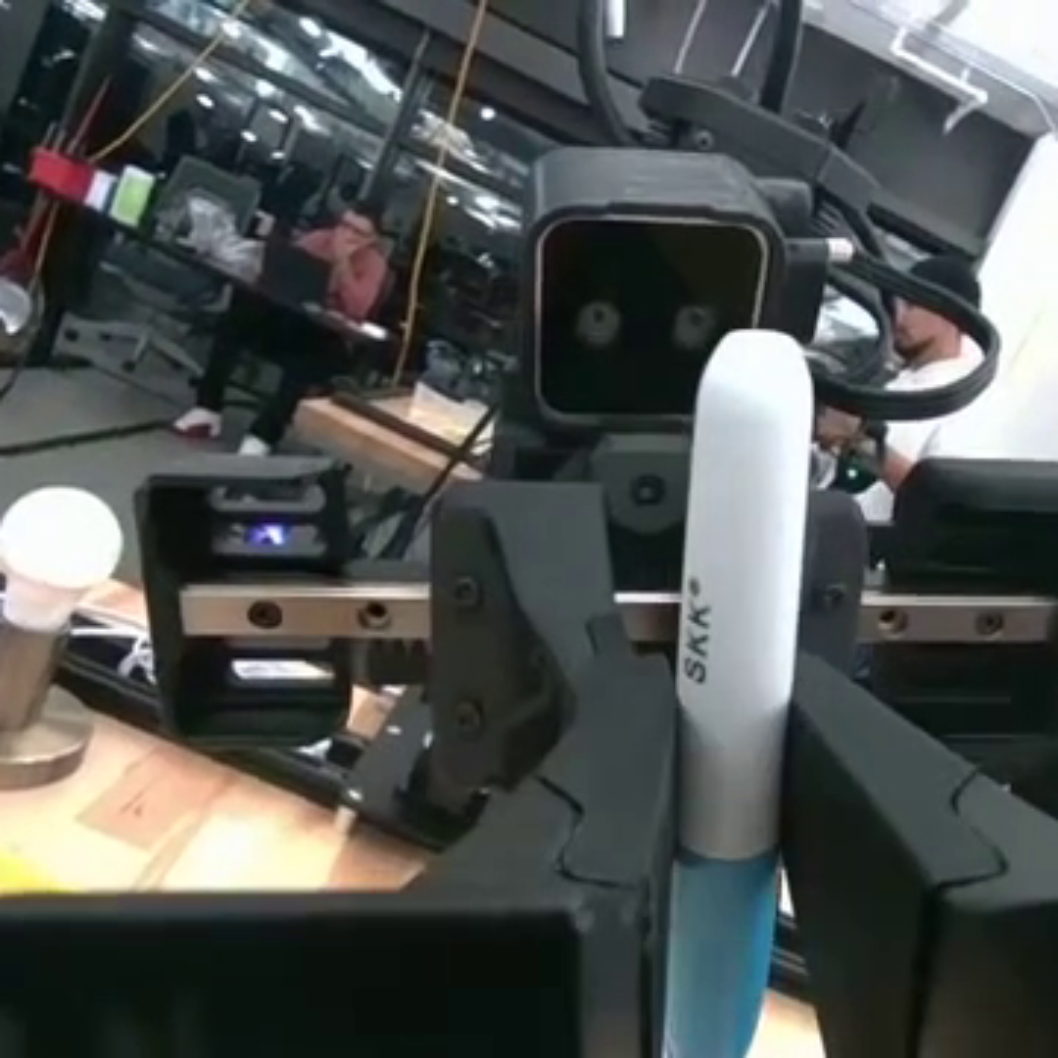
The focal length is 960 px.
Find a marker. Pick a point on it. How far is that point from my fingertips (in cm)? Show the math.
Where the fingertips would meet: pixel (729, 704), depth ≈ 11.0 cm
Marker: pixel (747, 489), depth ≈ 8.5 cm
Forward = object depth − fingertip depth = 8.5 − 11.0 = -2.5 cm
Right of the fingertips ≈ -0.1 cm
Down from the fingertips ≈ -2.3 cm
Total distance = √(forward² + right² + down²) = √((-2.5)² + (-0.1)² + (-2.3)²) = 3.4 cm
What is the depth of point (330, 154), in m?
3.988
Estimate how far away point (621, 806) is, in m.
0.070
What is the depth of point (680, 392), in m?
0.198
